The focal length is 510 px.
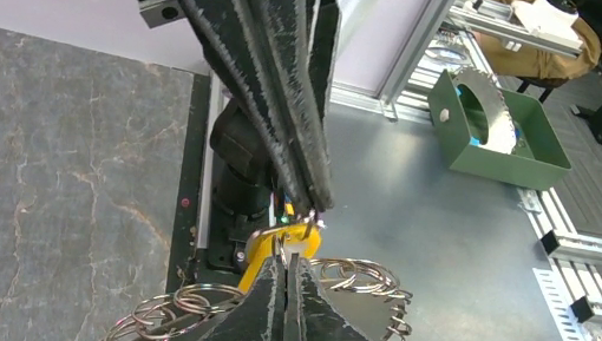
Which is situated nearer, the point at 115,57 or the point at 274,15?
the point at 274,15

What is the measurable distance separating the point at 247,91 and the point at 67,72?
0.63 meters

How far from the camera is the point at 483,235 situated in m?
0.73

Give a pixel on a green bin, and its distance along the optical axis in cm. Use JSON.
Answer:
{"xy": [493, 155], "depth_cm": 78.6}

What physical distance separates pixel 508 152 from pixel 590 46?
82.1 centimetres

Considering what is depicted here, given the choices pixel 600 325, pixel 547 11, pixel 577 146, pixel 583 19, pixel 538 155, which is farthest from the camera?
pixel 577 146

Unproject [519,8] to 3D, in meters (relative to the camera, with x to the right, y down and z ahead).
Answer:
(0.569, -0.420, 1.360)

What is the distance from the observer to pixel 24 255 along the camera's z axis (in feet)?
1.57

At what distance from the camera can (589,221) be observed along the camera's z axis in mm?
2351

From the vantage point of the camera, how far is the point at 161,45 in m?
0.79

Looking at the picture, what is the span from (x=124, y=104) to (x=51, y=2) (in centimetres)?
20.4

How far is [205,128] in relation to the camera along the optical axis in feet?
2.28

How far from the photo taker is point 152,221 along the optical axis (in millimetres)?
557

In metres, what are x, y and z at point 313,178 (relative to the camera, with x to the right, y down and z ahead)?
(0.003, 0.003, 0.143)

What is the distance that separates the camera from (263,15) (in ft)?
0.43

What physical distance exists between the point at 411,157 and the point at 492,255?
19.3 centimetres

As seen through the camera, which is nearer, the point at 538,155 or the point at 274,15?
the point at 274,15

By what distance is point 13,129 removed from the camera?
0.58 metres
